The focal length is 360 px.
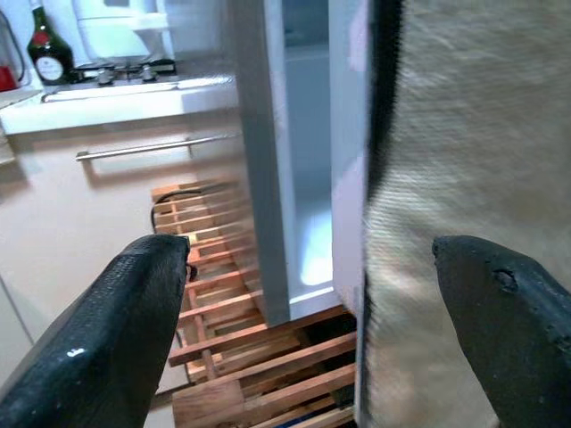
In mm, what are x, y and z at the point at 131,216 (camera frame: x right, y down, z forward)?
(-284, 19, 686)

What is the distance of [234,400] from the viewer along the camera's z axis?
0.265m

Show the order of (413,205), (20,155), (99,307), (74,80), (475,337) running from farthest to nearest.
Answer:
(74,80) > (20,155) > (413,205) > (475,337) > (99,307)

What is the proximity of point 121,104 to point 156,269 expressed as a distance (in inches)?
24.21

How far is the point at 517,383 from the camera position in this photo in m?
0.068

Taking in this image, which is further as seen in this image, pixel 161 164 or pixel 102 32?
pixel 102 32

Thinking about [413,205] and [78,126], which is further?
[78,126]

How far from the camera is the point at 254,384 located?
29.3 cm

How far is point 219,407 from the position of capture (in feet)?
0.858

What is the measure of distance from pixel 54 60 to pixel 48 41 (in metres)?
0.042

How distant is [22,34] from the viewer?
894mm

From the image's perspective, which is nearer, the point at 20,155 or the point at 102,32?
the point at 20,155

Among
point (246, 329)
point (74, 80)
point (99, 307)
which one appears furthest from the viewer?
point (74, 80)

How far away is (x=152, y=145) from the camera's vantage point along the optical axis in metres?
0.647

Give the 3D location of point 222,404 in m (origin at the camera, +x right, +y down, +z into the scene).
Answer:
(-0.042, 0.146, 0.262)

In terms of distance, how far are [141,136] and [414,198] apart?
0.608 m

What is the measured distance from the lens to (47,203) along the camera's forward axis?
63.1cm

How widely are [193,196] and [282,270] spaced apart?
392 mm

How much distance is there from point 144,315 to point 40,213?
0.690 m

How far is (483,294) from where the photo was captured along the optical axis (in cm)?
7.7

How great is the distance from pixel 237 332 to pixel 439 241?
0.908 feet

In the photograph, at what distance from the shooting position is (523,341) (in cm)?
6.6

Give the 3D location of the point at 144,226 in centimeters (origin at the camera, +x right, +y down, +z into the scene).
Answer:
(-26.4, 4.0, 70.0)
